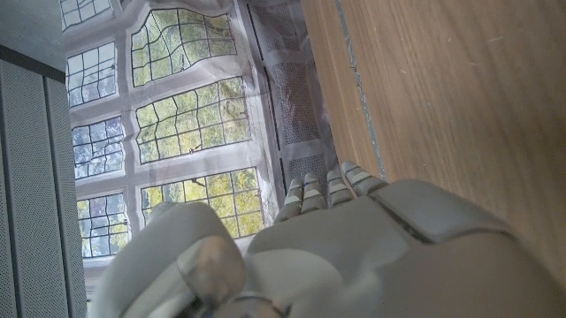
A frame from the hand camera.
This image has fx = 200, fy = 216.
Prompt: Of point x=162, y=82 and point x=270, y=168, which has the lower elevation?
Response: Point x=270, y=168

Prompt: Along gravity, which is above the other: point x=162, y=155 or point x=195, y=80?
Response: Point x=162, y=155

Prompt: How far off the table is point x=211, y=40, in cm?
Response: 26.8cm

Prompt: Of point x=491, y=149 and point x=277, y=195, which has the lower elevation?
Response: Point x=491, y=149

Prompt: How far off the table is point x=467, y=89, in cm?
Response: 0.0cm

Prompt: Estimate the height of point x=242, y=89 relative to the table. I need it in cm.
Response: 21.1cm

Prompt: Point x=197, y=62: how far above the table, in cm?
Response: 31.3cm

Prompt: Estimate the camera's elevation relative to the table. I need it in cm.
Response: 11.7cm

